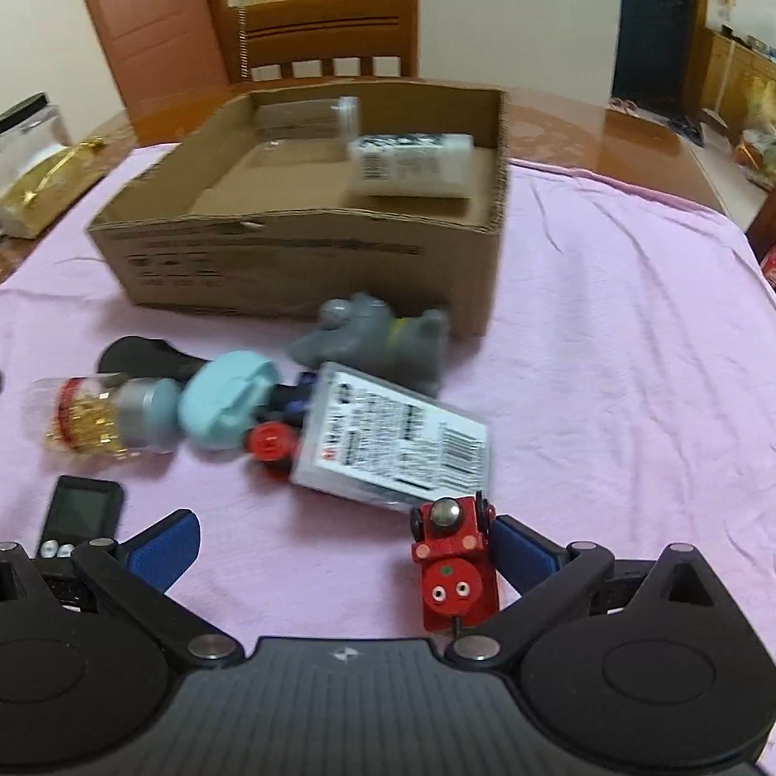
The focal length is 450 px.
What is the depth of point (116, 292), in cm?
31.1
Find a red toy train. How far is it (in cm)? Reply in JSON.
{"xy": [454, 566], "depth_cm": 13.5}
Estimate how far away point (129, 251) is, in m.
0.24
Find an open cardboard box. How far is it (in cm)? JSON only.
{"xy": [271, 271], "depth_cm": 23.4}
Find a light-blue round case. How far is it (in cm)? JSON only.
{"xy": [229, 401], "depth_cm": 21.7}
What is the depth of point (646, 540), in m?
0.17
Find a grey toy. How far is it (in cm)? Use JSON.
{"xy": [373, 338], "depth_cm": 20.0}
